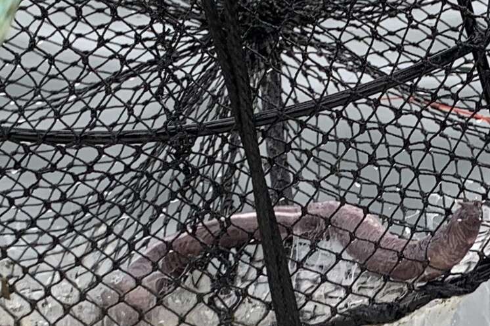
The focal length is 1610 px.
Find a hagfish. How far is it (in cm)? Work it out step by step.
Pixel: (309, 228)
Opposite edges: (111, 281), (478, 231)
Size in the image = sqrt((478 - 111)**2 + (281 - 231)**2) = 370 px
True size ~ 30.0 cm
Depth = focal length * true size / size in the image = 1610 * 30.0 / 370 = 130.5 cm
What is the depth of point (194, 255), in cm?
129.5
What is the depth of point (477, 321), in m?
1.377
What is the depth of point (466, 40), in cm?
126.1
